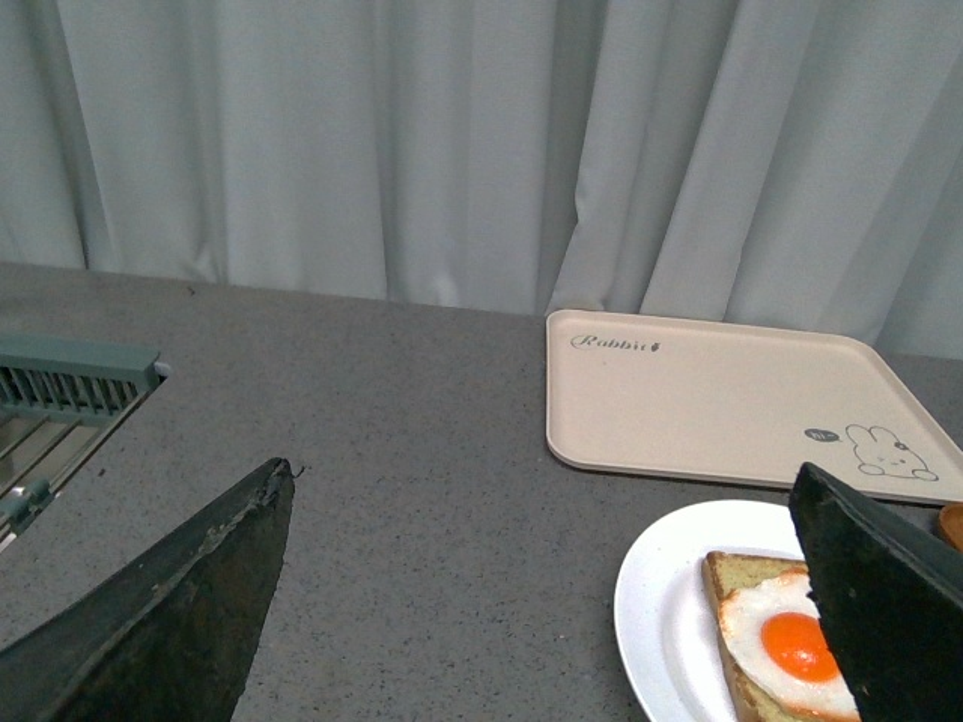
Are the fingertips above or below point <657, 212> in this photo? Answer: Below.
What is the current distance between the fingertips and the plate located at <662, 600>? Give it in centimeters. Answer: Approx. 32.8 cm.
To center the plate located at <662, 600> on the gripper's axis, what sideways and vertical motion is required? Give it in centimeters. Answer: 10.7 cm right / 25.3 cm down.
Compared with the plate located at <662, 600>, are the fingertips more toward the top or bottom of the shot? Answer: Top.
